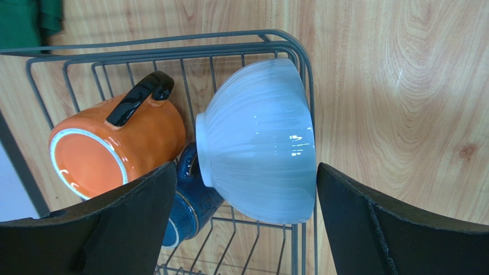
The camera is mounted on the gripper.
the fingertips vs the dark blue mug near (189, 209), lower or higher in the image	higher
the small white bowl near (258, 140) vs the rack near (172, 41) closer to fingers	the small white bowl
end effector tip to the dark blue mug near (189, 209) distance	10 cm
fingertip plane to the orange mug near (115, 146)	3 cm
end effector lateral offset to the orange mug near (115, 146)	10 cm left
